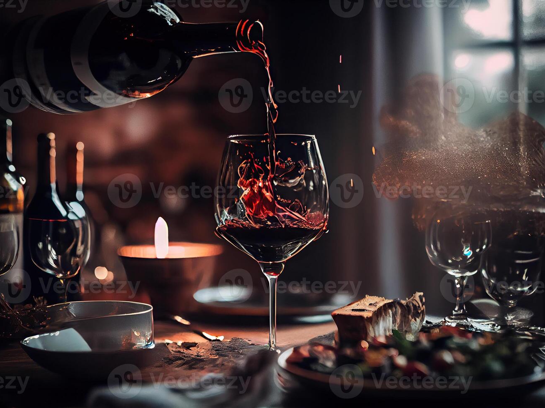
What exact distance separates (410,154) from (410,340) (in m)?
0.55

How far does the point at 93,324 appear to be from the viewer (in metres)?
0.55

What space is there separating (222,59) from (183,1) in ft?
0.72

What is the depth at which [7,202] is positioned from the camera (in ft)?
2.57

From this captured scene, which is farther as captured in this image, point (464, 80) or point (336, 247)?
point (336, 247)

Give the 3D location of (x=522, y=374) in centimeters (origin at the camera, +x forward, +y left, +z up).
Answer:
(45, -21, -14)

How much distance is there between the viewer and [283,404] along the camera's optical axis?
1.47ft

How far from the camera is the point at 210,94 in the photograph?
1820 millimetres

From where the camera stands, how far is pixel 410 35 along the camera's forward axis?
1348 millimetres

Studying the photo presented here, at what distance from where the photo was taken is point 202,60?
70.4 inches

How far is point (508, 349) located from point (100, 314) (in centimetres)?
41

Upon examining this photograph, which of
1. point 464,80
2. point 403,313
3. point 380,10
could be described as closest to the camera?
point 403,313

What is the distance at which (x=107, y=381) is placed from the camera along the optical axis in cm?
49

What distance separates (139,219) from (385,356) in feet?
4.83

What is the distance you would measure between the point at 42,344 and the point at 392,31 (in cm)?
118

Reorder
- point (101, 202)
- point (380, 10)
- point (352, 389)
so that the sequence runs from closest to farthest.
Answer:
point (352, 389) → point (380, 10) → point (101, 202)

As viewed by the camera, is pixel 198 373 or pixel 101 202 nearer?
pixel 198 373

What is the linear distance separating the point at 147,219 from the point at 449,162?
3.83 ft

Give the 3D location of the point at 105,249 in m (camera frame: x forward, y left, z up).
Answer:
(1.60, 0.50, -0.13)

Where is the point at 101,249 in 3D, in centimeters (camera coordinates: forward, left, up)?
(162, 52, -14)

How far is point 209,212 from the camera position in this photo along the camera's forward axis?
1.86 m

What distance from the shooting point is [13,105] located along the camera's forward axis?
1035 mm

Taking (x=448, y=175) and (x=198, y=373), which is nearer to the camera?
(x=198, y=373)
